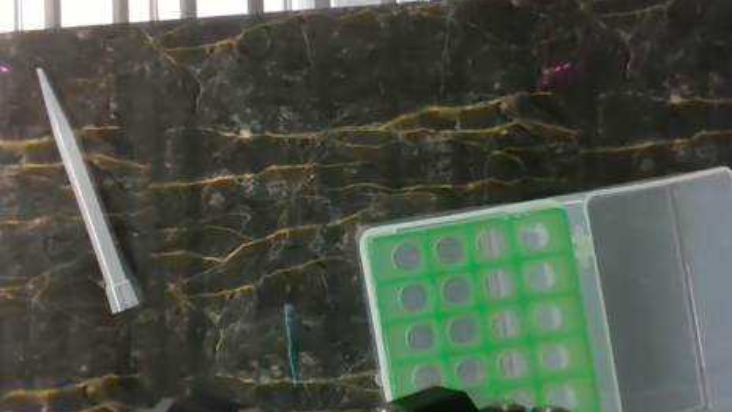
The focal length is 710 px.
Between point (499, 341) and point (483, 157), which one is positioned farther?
point (483, 157)

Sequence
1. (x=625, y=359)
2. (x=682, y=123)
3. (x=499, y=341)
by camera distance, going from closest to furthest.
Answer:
(x=499, y=341)
(x=625, y=359)
(x=682, y=123)

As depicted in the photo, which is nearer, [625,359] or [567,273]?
[567,273]

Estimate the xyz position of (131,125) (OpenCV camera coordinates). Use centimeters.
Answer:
(-13.9, -4.8, 41.8)

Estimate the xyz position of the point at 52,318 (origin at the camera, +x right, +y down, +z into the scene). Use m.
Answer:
(-0.185, 0.066, 0.416)

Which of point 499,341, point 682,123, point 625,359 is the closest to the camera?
point 499,341

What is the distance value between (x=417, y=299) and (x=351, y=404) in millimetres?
159

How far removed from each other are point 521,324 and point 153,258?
0.745 feet

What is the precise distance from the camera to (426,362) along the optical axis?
0.294 metres

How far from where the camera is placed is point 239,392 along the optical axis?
42.3 cm

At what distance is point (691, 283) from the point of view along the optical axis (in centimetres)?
39.6

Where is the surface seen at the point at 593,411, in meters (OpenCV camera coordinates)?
(0.092, 0.083, 0.297)

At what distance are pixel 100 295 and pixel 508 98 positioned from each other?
0.271m

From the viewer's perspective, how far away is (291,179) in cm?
42.4

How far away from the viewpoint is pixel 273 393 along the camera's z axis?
42.4cm

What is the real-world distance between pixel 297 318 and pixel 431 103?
152 mm

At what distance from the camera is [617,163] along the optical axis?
0.436 meters

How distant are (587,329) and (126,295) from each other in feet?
0.856

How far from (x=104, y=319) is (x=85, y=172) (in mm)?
88

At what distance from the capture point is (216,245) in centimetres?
42.2

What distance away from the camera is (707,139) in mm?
440

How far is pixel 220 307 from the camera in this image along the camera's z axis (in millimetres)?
422
